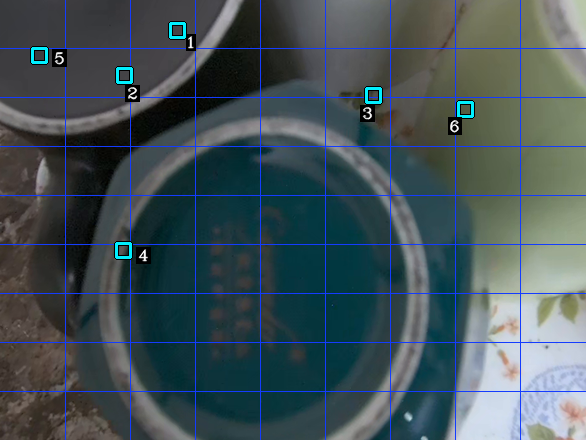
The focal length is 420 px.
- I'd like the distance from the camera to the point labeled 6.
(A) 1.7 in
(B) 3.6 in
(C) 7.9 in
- (B)
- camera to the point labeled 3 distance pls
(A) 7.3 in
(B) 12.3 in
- (A)
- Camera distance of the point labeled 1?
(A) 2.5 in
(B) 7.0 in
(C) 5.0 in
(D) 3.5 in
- (D)
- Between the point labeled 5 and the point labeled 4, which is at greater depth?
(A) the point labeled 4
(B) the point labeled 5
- (B)
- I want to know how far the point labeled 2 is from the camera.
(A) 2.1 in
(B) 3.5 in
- (B)
